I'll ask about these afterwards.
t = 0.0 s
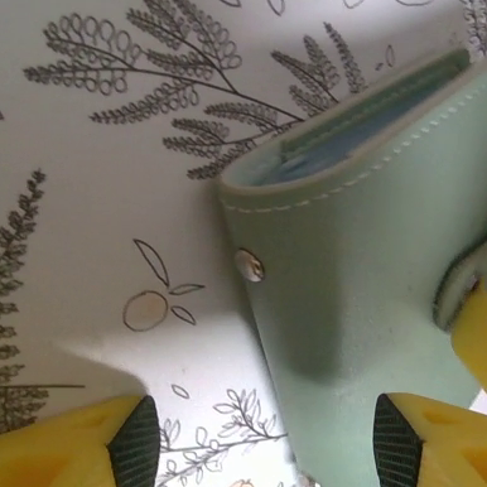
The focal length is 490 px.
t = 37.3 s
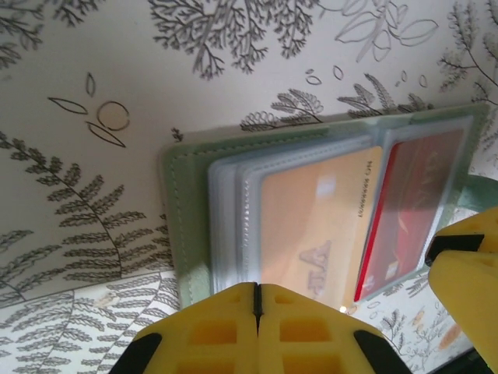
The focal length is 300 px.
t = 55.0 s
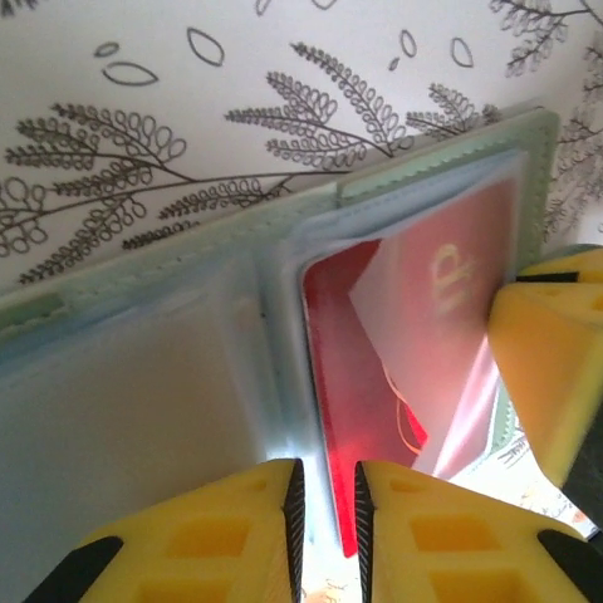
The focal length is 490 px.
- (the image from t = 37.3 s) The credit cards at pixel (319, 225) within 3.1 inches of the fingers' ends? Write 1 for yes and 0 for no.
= 1
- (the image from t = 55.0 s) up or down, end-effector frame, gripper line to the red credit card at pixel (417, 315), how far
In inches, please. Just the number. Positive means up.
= 1.0
